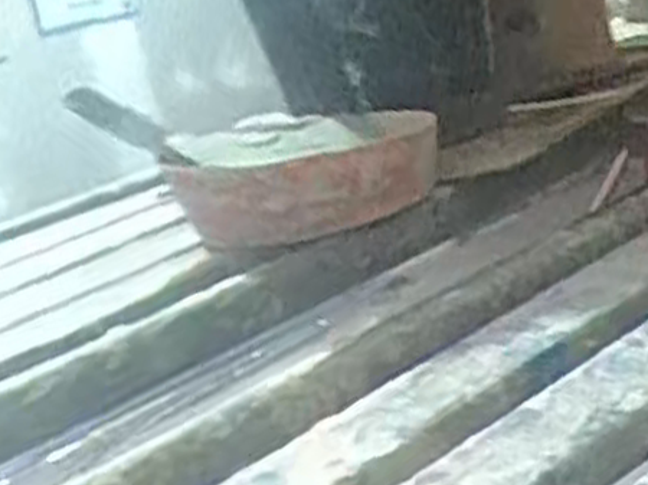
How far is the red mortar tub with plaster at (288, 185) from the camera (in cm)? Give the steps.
Endpoints: (185, 216), (438, 152)
True size ≈ 19.9 cm
Apparent size = sqrt((438 - 185)^2 + (216 - 152)^2) = 261 px
Focal length ≈ 1130 px
Distance = focal length * true size / apparent size = 1130 * 19.9 / 261 = 86.2 cm
